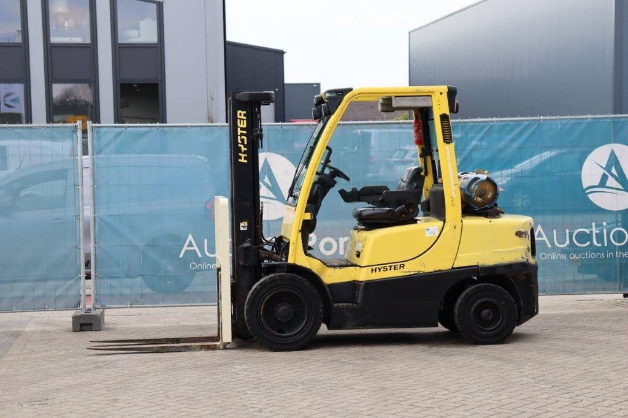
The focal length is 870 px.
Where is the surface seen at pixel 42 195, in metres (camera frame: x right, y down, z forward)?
(-3.26, -0.17, 10.43)

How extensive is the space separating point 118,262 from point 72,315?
82 centimetres

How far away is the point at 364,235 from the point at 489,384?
7.57 feet

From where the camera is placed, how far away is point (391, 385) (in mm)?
6934

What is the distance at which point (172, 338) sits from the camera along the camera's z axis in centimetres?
910

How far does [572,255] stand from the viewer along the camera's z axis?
10773mm

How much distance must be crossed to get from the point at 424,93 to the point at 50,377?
173 inches

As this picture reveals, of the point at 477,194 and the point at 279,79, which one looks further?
the point at 279,79

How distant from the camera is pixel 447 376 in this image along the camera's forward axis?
7.20m

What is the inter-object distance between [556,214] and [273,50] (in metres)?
29.8

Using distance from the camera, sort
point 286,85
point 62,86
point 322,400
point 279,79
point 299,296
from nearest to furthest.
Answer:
point 322,400 < point 299,296 < point 62,86 < point 279,79 < point 286,85

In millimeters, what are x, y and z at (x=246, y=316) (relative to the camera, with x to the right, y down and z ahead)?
(-653, 1037, 8375)

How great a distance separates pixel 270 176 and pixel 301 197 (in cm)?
237

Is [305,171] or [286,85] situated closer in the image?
[305,171]

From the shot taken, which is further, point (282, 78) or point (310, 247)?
point (282, 78)

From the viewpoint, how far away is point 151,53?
28.9 metres

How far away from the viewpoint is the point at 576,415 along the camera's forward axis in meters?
5.88

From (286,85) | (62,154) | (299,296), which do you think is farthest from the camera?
(286,85)

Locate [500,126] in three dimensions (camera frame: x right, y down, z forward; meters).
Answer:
(2.31, -1.02, 10.79)

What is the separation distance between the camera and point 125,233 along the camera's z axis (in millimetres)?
10547

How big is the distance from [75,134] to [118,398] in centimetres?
456

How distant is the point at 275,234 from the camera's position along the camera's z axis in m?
10.8

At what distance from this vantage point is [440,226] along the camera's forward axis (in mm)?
8516
